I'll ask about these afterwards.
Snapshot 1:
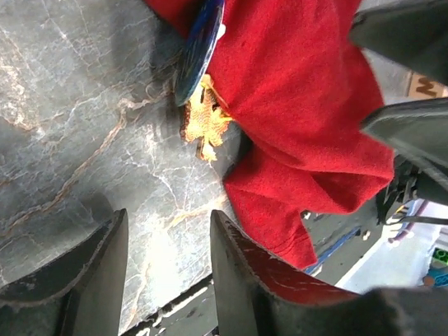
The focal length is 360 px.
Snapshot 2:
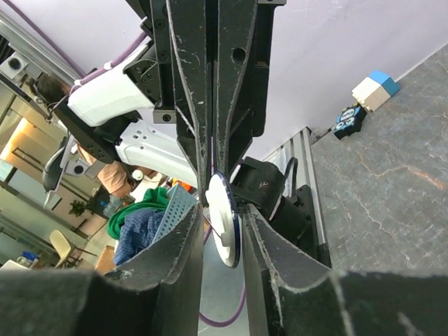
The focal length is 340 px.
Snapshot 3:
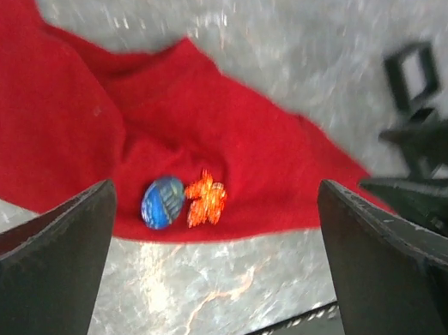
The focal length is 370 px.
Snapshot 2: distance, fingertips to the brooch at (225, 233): 1.9 cm
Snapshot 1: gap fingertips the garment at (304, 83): 8.3 cm
